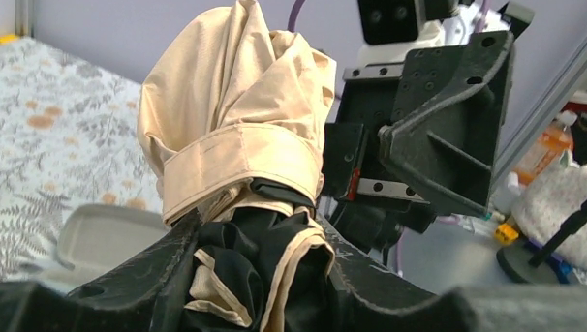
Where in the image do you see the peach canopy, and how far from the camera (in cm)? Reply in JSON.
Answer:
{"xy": [238, 110], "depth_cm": 13.0}

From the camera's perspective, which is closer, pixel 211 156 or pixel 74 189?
pixel 211 156

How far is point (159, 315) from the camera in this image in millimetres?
69

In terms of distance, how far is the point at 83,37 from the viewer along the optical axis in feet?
2.846

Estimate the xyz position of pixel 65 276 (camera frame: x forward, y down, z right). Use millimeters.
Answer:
(453, 125, -259)

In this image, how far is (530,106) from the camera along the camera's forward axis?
0.762m

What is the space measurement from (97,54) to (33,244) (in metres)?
0.543

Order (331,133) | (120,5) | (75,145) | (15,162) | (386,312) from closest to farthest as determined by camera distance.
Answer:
(386,312) < (331,133) < (15,162) < (75,145) < (120,5)

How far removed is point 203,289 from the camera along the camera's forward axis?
0.308ft

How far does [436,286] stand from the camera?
0.676m

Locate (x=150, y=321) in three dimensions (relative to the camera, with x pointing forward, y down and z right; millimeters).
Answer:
(65, 25, -23)

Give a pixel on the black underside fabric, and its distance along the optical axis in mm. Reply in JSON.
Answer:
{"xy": [248, 290], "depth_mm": 88}

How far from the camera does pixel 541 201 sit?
85.1 cm

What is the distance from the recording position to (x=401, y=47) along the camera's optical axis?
28.8cm

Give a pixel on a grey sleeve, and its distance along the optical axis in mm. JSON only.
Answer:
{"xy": [106, 233], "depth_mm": 498}

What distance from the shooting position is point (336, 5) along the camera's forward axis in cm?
74.8

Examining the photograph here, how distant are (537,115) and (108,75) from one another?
0.825 meters

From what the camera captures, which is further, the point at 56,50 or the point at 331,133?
the point at 56,50

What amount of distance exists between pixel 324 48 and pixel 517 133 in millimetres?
384

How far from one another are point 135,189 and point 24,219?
0.154m
